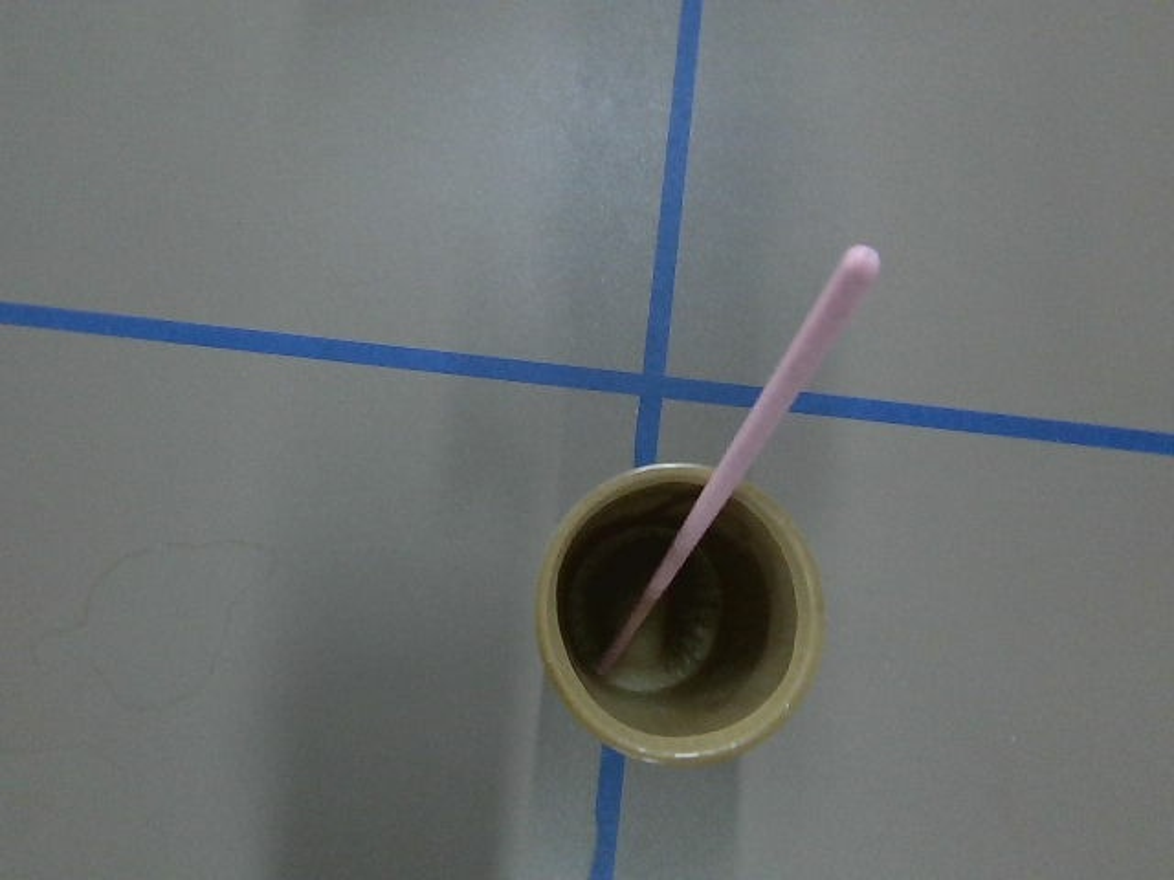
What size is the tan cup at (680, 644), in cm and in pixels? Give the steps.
Actual size ≈ 8.0 cm
Endpoints: (680, 464), (680, 763)
Size in the image = 763 − 464 = 299 px
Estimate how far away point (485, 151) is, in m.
0.397
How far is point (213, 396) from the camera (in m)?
0.375
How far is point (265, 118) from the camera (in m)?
0.399
